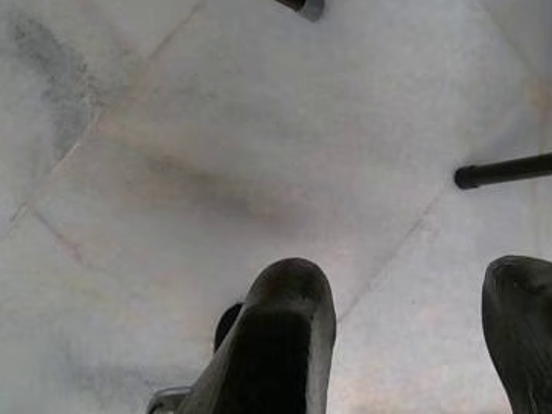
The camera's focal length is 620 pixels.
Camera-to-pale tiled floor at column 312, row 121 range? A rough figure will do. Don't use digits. sixty-five centimetres
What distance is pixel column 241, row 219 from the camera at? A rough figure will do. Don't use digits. sixty-four centimetres
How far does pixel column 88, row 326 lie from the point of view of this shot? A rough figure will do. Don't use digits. sixty-three centimetres
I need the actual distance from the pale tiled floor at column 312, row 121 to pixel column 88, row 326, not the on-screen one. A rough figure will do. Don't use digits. thirty-one centimetres
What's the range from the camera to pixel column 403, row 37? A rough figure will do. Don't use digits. sixty-five centimetres
